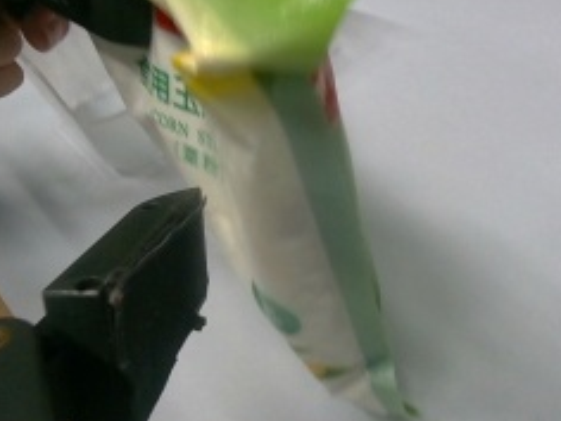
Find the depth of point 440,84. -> About 37.3 centimeters
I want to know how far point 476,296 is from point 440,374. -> About 4.6 centimeters
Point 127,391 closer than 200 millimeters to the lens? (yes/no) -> Yes
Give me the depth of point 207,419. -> About 23.6 centimeters
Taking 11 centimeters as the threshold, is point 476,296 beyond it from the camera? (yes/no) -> Yes
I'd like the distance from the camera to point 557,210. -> About 27.0 centimeters
